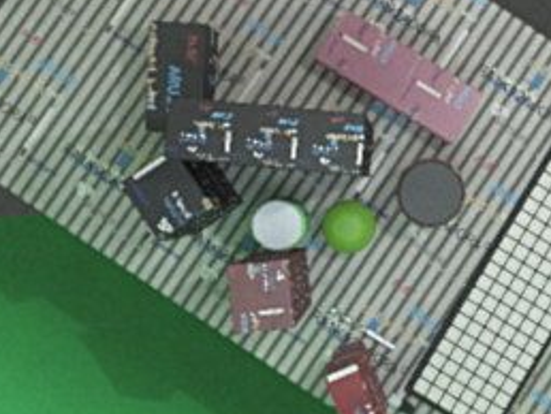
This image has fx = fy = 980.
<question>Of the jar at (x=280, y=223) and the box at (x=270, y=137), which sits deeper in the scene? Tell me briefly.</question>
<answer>The jar is further away.</answer>
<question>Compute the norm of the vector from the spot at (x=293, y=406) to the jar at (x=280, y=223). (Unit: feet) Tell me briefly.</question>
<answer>My estimate is 2.5 feet.</answer>
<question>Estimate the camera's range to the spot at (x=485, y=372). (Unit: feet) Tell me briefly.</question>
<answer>I'd say 4.0 feet.</answer>
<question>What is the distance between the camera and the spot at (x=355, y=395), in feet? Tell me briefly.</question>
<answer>Roughly 3.6 feet from the viewpoint.</answer>
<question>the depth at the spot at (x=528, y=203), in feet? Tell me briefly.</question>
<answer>Roughly 4.0 feet from the viewpoint.</answer>
